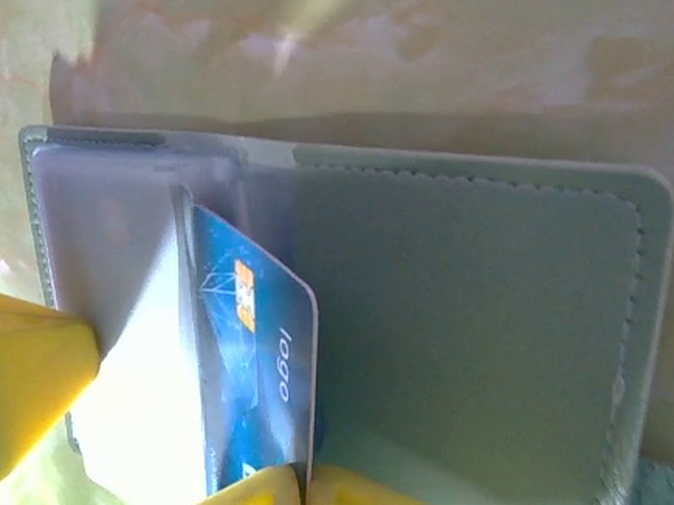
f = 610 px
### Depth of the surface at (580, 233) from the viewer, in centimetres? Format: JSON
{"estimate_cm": 8.5}

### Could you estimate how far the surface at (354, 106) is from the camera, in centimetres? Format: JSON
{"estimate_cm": 10.4}

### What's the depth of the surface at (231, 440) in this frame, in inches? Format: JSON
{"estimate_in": 4.9}

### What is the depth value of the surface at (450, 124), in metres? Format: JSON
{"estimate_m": 0.094}

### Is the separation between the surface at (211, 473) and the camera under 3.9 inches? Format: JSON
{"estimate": false}

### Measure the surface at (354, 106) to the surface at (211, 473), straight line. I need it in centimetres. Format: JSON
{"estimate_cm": 8.7}

